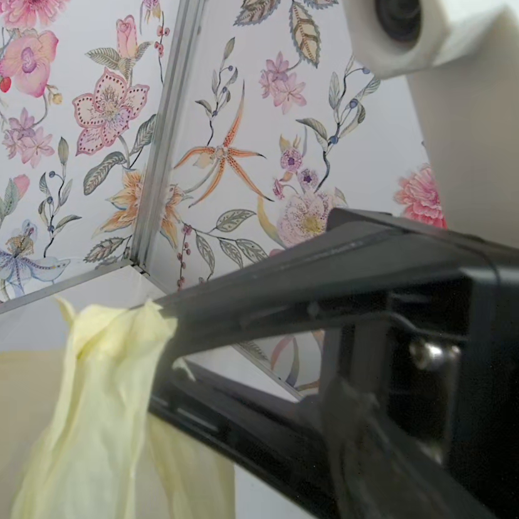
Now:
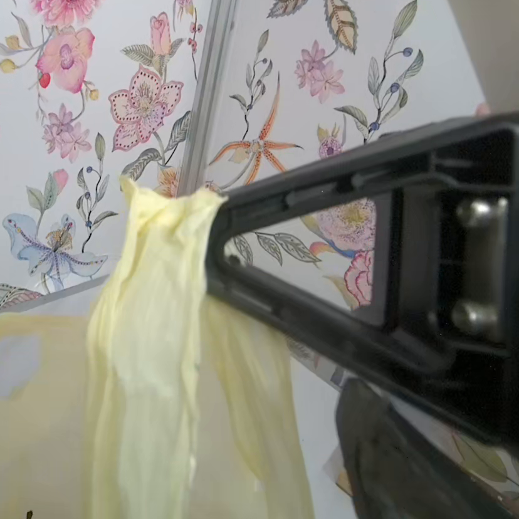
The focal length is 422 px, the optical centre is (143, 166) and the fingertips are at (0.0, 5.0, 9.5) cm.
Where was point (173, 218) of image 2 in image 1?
[117, 344]
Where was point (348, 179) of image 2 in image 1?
[303, 306]
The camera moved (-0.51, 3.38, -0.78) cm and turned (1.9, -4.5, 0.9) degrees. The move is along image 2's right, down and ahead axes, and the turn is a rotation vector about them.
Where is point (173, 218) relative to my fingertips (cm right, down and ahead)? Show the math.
In image 1: (117, 344)
Lens distortion: small
Without the rotation = (117, 344) rotated by (-1.9, 4.5, -0.9) degrees = (153, 361)
Shift in y = 361 - 218 = 143 px
Pixels from centre = 361 - 166 = 195 px
Depth = (focal length * move down - pixels from centre * move ahead) / shift = (422 * 3.38 - 195 * (-0.78)) / 143 = (1426.36 - (-152.1)) / 143 = 1578.46 / 143 = 11.0 cm
Right of the camera = (x - centre x) * depth / focal length = (173 - 143) * 11.0 / 422 = 0.8 cm
Down from the camera = (y - centre y) * depth / focal length = (218 - 166) * 11.0 / 422 = 1.4 cm
From the fingertips = (right, down, depth) - fingertips = (0.8, 1.4, 11.0) - (0.0, 5.0, 9.5) = (0.8, -3.6, 1.5) cm
Between the fingers? no
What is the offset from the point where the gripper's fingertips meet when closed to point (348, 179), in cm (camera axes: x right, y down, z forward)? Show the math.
In image 1: (303, 306)
Lens distortion: small
Without the rotation = (303, 306) rotated by (-1.9, 4.5, -0.9) degrees = (347, 324)
Shift in y = 324 - 179 = 145 px
Pixels from centre = 324 - 166 = 158 px
Depth = (focal length * move down - pixels from centre * move ahead) / shift = (422 * 3.38 - 158 * (-0.78)) / 145 = (1426.36 - (-123.24)) / 145 = 1549.6 / 145 = 10.7 cm
Right of the camera = (x - centre x) * depth / focal length = (348 - 143) * 10.7 / 422 = 5.2 cm
Down from the camera = (y - centre y) * depth / focal length = (179 - 166) * 10.7 / 422 = 0.3 cm
From the fingertips = (right, down, depth) - fingertips = (5.2, 0.3, 10.7) - (0.0, 5.0, 9.5) = (5.2, -4.7, 1.2) cm
Between the fingers? no
